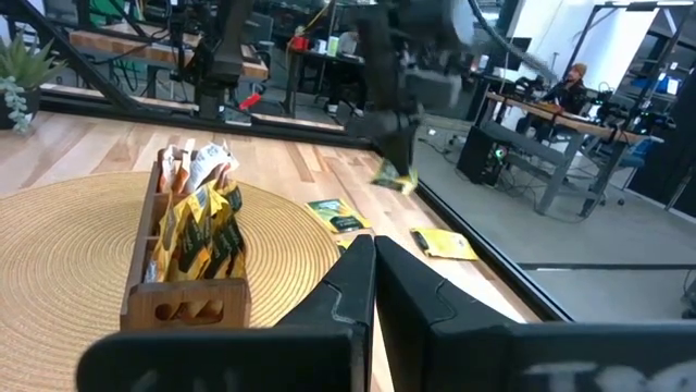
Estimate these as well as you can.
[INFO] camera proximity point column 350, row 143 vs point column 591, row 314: point column 350, row 143
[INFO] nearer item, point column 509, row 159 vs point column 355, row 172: point column 355, row 172
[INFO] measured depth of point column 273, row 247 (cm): 39.0
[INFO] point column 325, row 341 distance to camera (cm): 3.4
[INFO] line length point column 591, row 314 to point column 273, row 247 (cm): 219.6
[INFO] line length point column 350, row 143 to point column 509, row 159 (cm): 308.9
